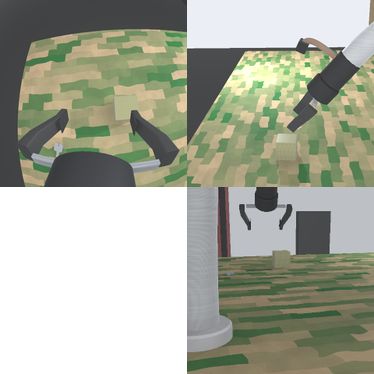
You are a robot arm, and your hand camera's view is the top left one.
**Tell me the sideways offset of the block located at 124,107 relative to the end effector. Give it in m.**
right 0.050

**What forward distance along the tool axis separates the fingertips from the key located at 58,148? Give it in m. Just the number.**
0.045

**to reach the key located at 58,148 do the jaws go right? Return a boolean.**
false

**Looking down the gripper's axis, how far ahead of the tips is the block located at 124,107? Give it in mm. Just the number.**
77

